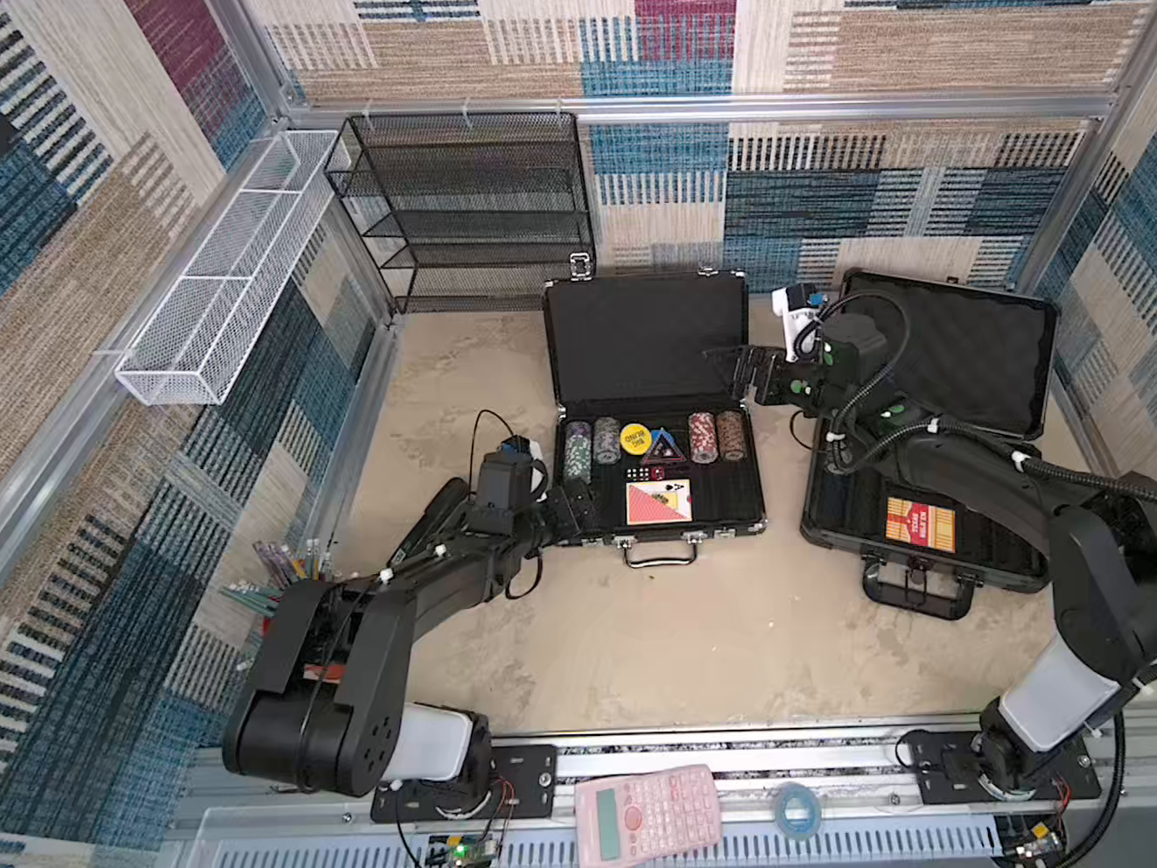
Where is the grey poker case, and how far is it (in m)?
(922, 534), 0.904 m
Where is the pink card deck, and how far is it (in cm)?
(648, 502), 94.5 cm
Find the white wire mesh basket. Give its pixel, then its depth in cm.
(189, 350), 71.3 cm
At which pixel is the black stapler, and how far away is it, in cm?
(441, 512), 90.2 cm
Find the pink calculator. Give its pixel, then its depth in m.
(621, 822), 0.709 m
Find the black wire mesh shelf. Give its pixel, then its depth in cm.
(465, 206), 111.6 cm
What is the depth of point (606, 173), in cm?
107.0
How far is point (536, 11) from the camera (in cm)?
86.2
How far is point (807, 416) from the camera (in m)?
0.778
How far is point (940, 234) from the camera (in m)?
1.175
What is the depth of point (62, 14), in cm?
61.8
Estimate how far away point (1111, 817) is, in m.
0.717
